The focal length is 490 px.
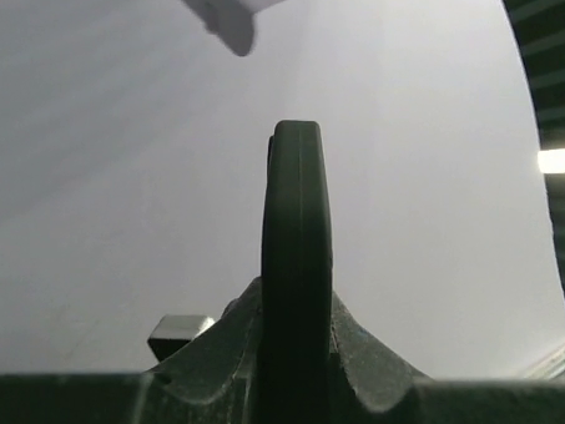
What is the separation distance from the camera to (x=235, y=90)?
2.156 ft

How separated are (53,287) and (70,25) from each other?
1.071ft

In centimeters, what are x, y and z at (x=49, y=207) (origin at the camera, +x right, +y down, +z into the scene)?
(-28.7, -0.5, 61.0)

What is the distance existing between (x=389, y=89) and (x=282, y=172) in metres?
0.641

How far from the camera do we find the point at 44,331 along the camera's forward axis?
0.614 meters

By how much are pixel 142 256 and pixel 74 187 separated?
0.119m

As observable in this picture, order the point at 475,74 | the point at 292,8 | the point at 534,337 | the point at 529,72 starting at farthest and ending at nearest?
the point at 529,72, the point at 534,337, the point at 475,74, the point at 292,8

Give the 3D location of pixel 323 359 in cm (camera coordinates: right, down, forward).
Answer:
(0.8, 2.8, 9.0)

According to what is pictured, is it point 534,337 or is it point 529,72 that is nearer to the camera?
point 534,337

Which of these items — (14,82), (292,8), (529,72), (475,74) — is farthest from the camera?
(529,72)

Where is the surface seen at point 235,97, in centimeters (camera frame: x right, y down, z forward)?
(-6.2, -15.1, 65.7)

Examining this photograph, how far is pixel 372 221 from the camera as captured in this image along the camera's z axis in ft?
2.359

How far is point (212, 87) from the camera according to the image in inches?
25.66

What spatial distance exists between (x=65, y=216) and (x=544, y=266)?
2.547 ft

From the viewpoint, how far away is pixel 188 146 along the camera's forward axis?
64.6 centimetres

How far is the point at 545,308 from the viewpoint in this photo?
2.835 feet

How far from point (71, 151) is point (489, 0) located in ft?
2.105

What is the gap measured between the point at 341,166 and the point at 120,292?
0.343 metres

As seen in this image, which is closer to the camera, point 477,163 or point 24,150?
point 24,150

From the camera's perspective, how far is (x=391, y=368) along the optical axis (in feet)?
0.265

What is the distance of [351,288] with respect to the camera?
725 millimetres

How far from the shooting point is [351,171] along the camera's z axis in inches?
27.58

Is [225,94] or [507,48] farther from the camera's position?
[507,48]
